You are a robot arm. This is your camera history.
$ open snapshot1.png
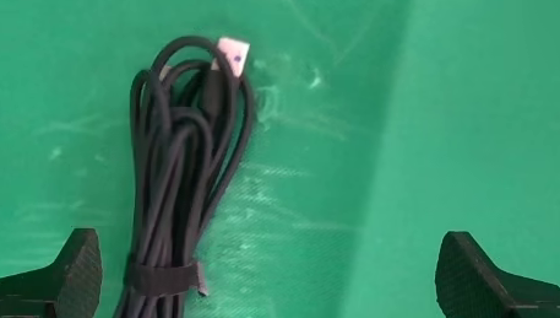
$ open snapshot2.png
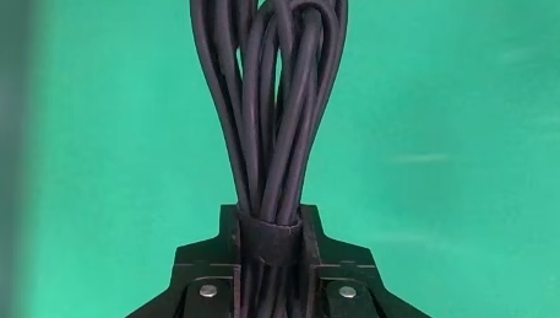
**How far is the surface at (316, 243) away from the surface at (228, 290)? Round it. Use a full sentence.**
Measured point to point, the surface at (316, 243) and the surface at (228, 290) are 3 cm apart.

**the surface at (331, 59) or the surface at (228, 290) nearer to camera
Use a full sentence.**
Of the surface at (331, 59) and the surface at (228, 290), the camera is closer to the surface at (228, 290).

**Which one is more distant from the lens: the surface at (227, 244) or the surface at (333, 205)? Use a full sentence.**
Between the surface at (227, 244) and the surface at (333, 205), the object deeper in the scene is the surface at (333, 205).

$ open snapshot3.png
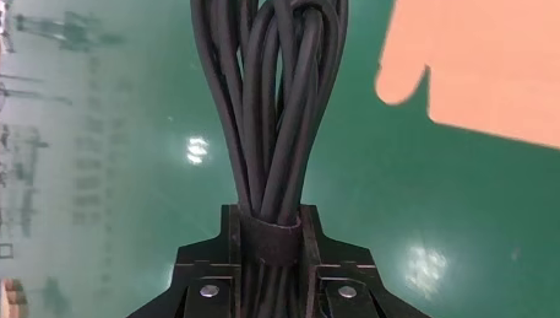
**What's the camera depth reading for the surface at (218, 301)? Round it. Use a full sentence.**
Measured from the camera, the surface at (218, 301) is 12 cm away.

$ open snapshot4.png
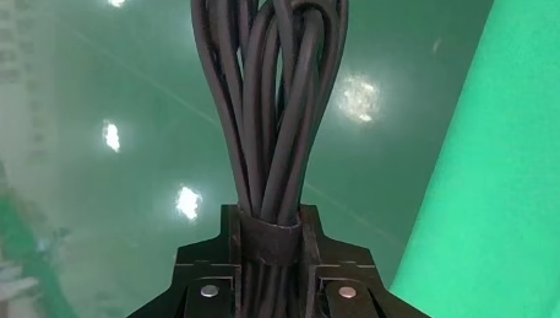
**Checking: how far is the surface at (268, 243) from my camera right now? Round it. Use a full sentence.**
The surface at (268, 243) appears at a camera distance of 15 cm.

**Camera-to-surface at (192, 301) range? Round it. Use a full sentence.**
The estimated depth of the surface at (192, 301) from the camera is 12 cm.

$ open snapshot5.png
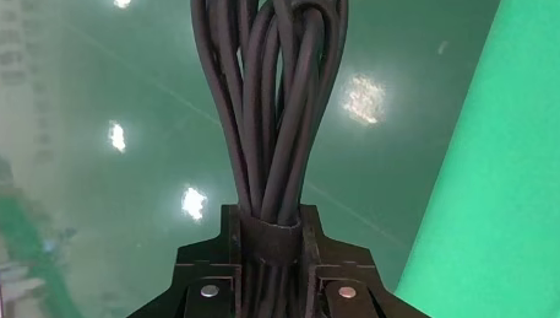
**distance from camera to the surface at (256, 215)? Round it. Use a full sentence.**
Looking through the camera, the surface at (256, 215) is about 15 cm away.

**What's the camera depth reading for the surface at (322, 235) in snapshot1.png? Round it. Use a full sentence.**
In camera coordinates, the surface at (322, 235) in snapshot1.png has a depth of 23 cm.

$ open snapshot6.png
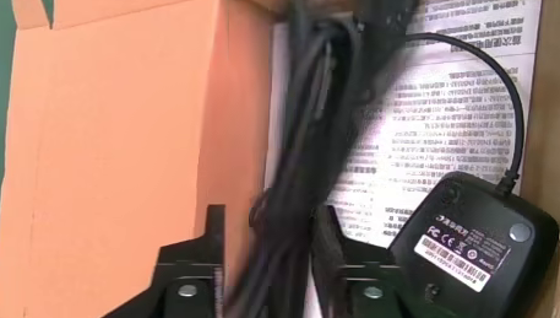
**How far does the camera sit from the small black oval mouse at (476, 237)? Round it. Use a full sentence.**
From where the picture was taken, the small black oval mouse at (476, 237) is about 21 cm away.

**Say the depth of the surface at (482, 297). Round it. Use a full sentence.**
From the viewpoint of this photo, the surface at (482, 297) is 20 cm away.

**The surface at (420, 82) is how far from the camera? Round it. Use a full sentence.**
As far as I can tell, the surface at (420, 82) is 25 cm from the camera.

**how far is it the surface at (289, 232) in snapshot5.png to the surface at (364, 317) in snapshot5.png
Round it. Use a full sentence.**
Taking depth into account, the surface at (289, 232) in snapshot5.png and the surface at (364, 317) in snapshot5.png are 4 cm apart.

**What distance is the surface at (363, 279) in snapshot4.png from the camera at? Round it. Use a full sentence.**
The distance from the camera to the surface at (363, 279) in snapshot4.png is 13 cm.

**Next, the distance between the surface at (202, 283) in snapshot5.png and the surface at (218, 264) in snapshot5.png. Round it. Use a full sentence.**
The 3D distance between the surface at (202, 283) in snapshot5.png and the surface at (218, 264) in snapshot5.png comes to 1 cm.

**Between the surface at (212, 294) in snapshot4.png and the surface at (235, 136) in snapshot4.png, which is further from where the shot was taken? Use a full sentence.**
Of the two, the surface at (235, 136) in snapshot4.png and the surface at (212, 294) in snapshot4.png, the farther is the surface at (235, 136) in snapshot4.png.

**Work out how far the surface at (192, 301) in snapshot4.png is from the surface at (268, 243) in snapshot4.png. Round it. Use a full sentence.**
The distance separating the surface at (192, 301) in snapshot4.png and the surface at (268, 243) in snapshot4.png is roughly 4 cm.

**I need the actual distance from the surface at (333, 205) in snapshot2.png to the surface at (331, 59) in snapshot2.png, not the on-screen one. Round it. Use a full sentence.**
A string stretched from the surface at (333, 205) in snapshot2.png to the surface at (331, 59) in snapshot2.png would measure 11 cm.

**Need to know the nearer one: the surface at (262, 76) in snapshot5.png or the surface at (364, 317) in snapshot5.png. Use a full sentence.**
Looking at the surface at (262, 76) in snapshot5.png and the surface at (364, 317) in snapshot5.png, what sits nearer the lens is the surface at (364, 317) in snapshot5.png.

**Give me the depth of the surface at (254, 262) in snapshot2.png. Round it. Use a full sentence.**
Along the camera's viewing axis, the surface at (254, 262) in snapshot2.png is 15 cm out.

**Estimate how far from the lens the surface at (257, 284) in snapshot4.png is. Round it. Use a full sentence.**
The surface at (257, 284) in snapshot4.png is at a depth of 15 cm.

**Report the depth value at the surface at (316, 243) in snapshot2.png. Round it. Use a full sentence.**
The camera sees the surface at (316, 243) in snapshot2.png at a depth of 15 cm.

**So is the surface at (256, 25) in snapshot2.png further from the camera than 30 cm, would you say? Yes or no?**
No

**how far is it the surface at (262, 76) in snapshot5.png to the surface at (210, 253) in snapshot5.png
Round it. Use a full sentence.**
The real-world distance between the surface at (262, 76) in snapshot5.png and the surface at (210, 253) in snapshot5.png is approximately 5 cm.

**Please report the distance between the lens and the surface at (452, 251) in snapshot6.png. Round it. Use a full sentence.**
Along the camera's viewing axis, the surface at (452, 251) in snapshot6.png is 21 cm out.

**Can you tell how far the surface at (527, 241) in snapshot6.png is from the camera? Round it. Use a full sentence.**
The depth of the surface at (527, 241) in snapshot6.png is 19 cm.

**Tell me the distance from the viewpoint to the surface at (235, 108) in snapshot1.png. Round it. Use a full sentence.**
Relative to the camera, the surface at (235, 108) in snapshot1.png sits at a depth of 21 cm.

